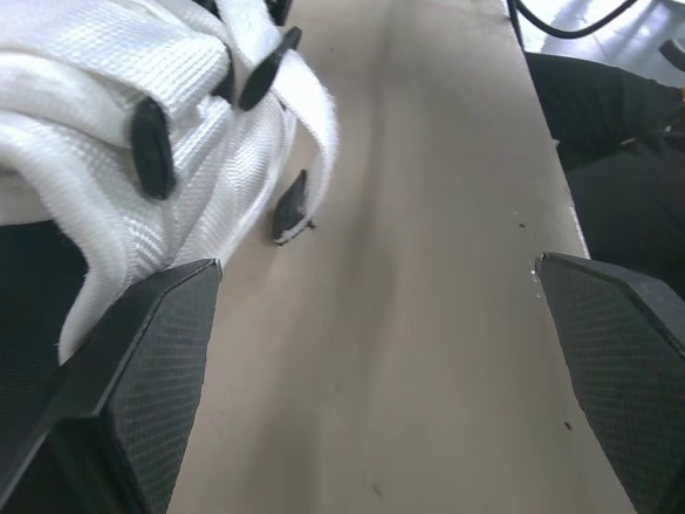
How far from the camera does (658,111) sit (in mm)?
754

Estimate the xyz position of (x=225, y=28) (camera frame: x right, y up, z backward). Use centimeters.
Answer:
(-2.3, 4.5, -9.0)

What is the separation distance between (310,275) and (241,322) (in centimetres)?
2.5

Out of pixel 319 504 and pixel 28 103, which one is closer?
pixel 28 103

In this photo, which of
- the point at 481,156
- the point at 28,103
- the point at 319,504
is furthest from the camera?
the point at 481,156

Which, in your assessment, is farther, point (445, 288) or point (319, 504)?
point (445, 288)

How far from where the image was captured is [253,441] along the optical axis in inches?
4.12

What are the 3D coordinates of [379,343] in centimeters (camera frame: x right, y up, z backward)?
(1.0, -2.4, -12.7)

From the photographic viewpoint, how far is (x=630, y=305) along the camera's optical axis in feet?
0.233

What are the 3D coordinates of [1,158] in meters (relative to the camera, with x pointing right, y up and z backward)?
(-0.046, 0.013, -0.062)

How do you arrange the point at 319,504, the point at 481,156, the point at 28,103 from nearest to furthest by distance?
the point at 28,103
the point at 319,504
the point at 481,156

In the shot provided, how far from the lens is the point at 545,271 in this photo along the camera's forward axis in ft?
0.333

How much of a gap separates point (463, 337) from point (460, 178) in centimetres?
7.1

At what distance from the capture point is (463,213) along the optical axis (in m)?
0.166

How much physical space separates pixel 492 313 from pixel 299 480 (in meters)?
0.075

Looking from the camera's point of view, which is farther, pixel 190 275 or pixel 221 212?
pixel 221 212

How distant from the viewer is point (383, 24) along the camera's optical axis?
0.243 m

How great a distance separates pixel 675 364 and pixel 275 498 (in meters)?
0.079

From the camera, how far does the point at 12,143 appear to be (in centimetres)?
6.3

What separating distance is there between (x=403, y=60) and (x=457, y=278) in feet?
0.422

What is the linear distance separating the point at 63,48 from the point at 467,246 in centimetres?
12.5

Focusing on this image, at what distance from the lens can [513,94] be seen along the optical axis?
0.228 metres

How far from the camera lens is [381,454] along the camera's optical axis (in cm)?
10.9
